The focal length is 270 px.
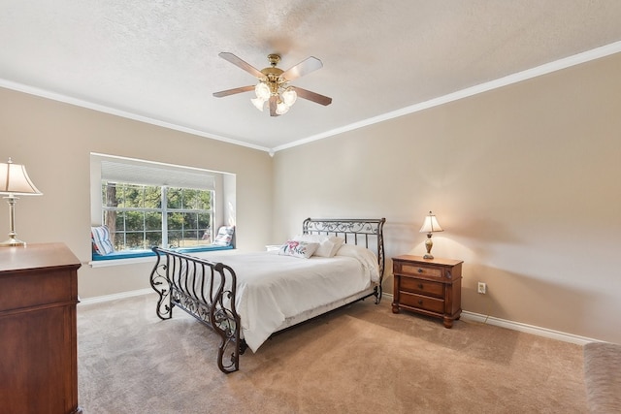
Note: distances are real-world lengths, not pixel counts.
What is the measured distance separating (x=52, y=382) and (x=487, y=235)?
369 centimetres

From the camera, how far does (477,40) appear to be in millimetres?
2289

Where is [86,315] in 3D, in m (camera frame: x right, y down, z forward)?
(-2.67, 1.30, 3.20)

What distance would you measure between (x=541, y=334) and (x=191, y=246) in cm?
525

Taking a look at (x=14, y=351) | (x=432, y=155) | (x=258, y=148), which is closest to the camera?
(x=14, y=351)

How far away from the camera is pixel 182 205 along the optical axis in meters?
5.10

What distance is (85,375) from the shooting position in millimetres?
2053

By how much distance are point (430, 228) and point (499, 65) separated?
1.80 metres

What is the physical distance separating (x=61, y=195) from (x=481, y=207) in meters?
5.16

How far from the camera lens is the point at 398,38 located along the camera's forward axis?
226cm

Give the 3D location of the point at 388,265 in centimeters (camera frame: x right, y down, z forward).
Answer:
(115, 85, 393)

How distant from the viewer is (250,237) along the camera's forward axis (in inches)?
214

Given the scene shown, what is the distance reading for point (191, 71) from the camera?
2.73 meters

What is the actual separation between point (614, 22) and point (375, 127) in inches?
96.0

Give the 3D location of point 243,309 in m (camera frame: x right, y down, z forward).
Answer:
(-0.53, 0.81, 2.12)

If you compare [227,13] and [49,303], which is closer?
[49,303]

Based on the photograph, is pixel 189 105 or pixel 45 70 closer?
pixel 45 70

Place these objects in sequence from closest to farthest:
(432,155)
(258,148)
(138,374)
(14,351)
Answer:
(14,351), (138,374), (432,155), (258,148)

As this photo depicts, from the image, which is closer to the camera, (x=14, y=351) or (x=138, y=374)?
(x=14, y=351)

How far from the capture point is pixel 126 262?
3.94m

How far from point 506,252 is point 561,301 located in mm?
609

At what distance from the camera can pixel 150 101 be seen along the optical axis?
347 centimetres

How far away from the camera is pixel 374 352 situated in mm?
2391
